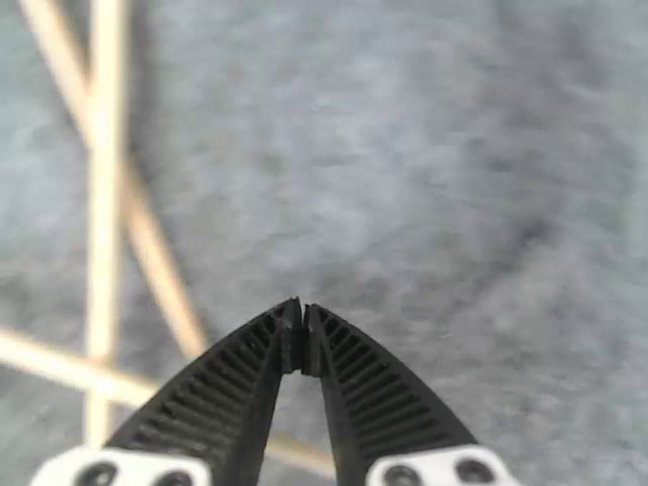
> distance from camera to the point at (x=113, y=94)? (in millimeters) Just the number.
120
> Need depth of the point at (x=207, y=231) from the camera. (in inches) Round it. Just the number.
5
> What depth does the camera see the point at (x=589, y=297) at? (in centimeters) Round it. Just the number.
15
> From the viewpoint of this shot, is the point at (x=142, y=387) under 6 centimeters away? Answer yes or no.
No.
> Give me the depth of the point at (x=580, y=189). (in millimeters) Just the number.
143
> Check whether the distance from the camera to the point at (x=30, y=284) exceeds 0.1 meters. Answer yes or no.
Yes.
